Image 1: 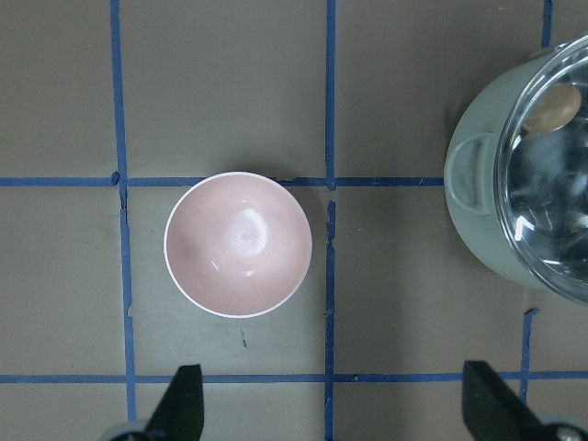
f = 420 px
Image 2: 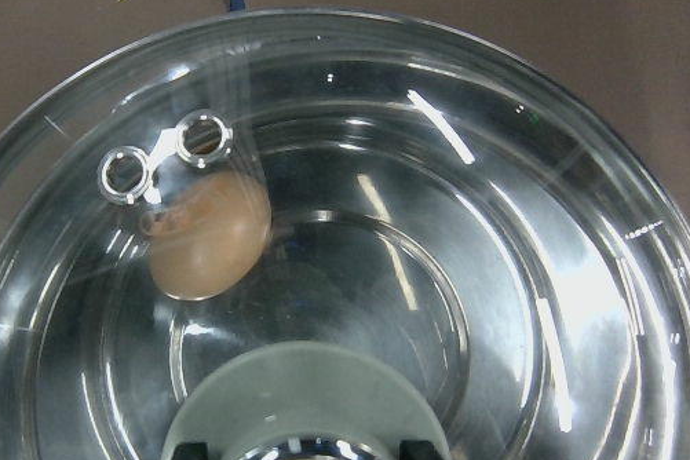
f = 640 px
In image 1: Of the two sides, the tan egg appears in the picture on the right.
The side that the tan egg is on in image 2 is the left.
